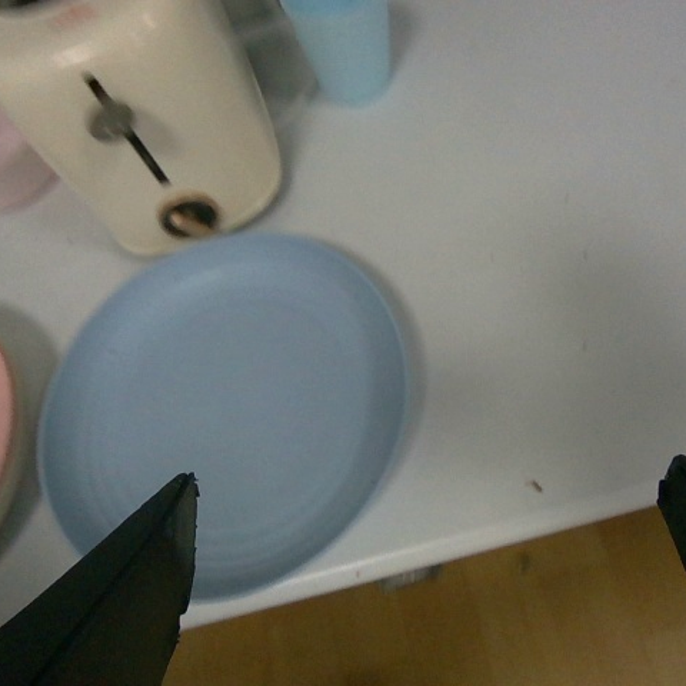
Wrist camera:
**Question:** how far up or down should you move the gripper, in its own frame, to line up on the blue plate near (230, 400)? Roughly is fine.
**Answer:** Move 13 cm down.

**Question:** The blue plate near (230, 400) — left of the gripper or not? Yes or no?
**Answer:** yes

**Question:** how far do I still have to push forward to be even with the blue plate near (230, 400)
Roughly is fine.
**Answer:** Roughly 21 cm ahead of the tips.

